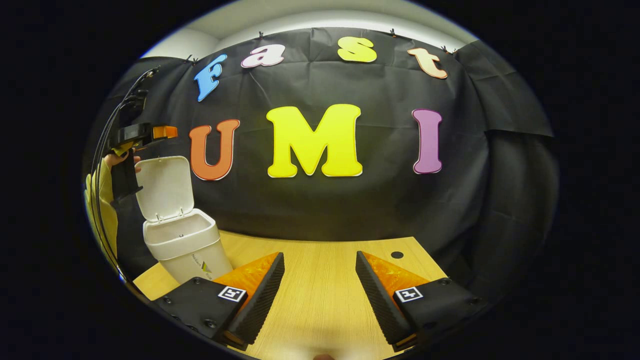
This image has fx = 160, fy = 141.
What distance separates the spot at (305, 275) from the camera?
around 47.2 cm
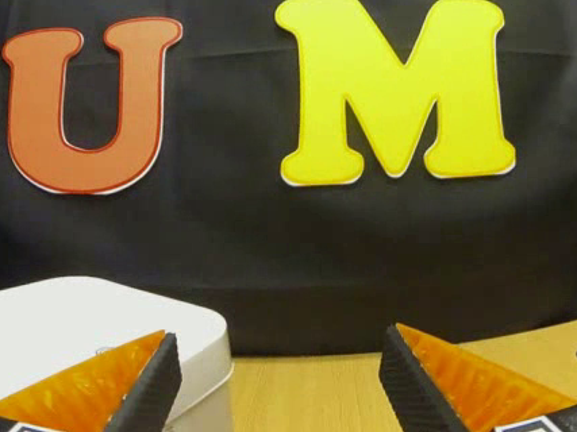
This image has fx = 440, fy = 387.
What distance separates the spot at (514, 361) from the camera?
around 54.2 cm
